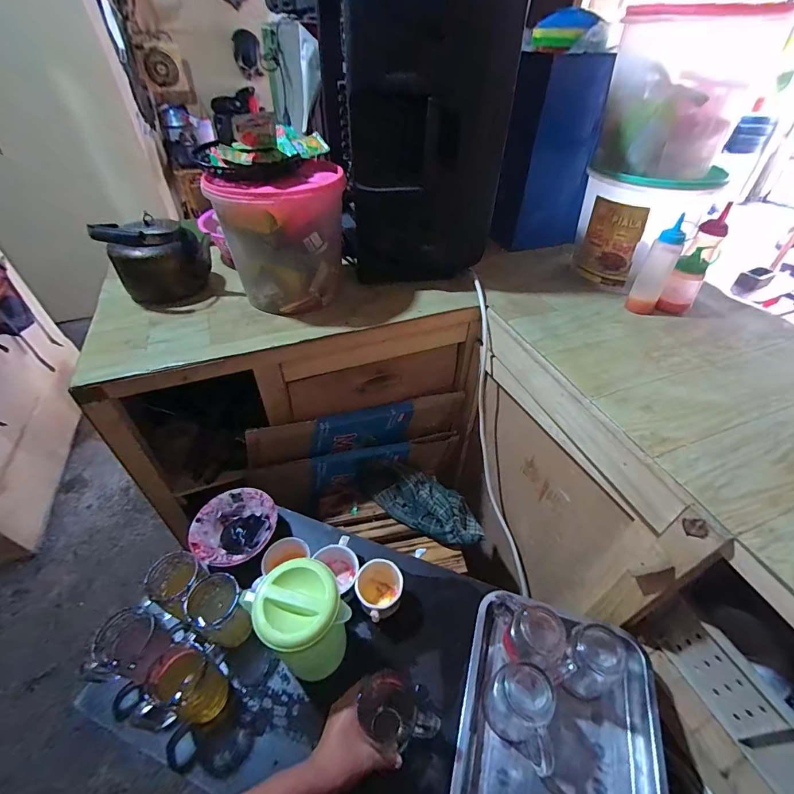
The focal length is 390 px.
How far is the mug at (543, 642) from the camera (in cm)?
58.1
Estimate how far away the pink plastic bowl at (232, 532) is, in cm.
75.8
